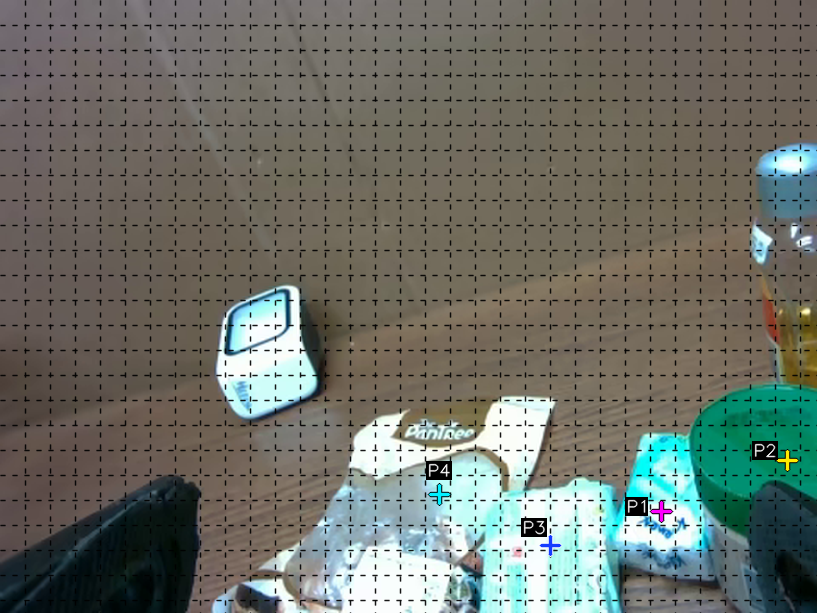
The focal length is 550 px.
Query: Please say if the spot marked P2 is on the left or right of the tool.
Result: Right.
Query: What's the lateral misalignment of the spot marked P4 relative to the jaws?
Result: Left by 2.9 centimetres.
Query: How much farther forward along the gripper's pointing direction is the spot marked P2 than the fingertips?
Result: 8.9 centimetres.
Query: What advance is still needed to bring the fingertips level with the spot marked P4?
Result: 18.3 centimetres.
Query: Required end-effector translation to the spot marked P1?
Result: Right by 8.5 centimetres, then down by 13.1 centimetres, then forward by 13.0 centimetres.
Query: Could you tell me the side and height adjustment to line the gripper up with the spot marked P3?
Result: Right by 3.1 centimetres, then down by 14.9 centimetres.
